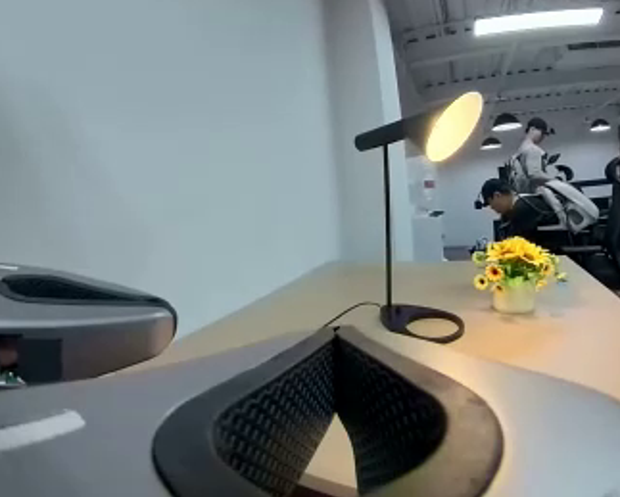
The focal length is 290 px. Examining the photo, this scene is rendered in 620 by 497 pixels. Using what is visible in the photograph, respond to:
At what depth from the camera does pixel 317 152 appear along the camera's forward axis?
122.8 centimetres

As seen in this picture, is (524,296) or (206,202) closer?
(524,296)

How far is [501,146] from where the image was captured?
395.9 centimetres

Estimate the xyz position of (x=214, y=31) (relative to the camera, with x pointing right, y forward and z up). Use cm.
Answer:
(-29.3, 66.8, 60.7)

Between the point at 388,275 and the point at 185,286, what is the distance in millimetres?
476

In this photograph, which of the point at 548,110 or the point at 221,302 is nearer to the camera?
the point at 221,302

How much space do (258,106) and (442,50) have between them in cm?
329.9

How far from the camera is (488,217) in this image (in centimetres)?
432.8

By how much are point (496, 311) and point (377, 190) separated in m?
0.93

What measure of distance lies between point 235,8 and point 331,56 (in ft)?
2.54

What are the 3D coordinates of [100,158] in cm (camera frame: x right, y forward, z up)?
(-40.6, 47.8, 15.5)

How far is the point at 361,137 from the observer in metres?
0.62

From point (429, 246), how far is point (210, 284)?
1664 mm

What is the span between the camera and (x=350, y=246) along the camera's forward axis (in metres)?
1.52

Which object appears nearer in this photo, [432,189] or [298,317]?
[298,317]

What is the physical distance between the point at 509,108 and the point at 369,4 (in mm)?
4039

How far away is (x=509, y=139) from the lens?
12.699 ft

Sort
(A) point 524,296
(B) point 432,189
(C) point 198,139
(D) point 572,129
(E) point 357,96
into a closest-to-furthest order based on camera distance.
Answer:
(A) point 524,296
(C) point 198,139
(E) point 357,96
(B) point 432,189
(D) point 572,129

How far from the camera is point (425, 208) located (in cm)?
200.5

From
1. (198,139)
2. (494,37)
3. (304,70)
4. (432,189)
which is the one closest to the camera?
(198,139)

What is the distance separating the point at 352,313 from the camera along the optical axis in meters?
0.72

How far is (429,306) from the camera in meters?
0.71

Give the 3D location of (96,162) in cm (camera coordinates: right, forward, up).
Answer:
(-40.9, 47.3, 14.6)
